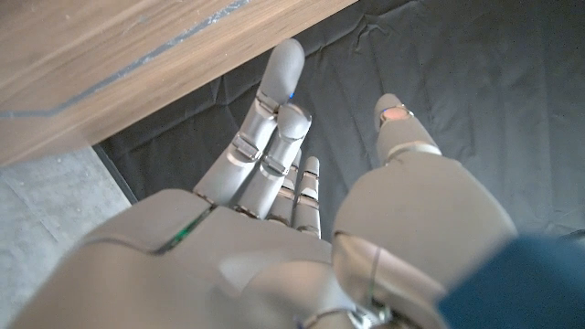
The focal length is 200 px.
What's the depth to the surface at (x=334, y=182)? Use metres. around 0.585 m
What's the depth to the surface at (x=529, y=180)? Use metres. around 0.582 m
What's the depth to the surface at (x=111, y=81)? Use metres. around 0.284 m
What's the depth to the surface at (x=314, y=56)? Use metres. around 0.503 m
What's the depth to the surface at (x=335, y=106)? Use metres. around 0.534 m
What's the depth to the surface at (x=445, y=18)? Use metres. around 0.489 m
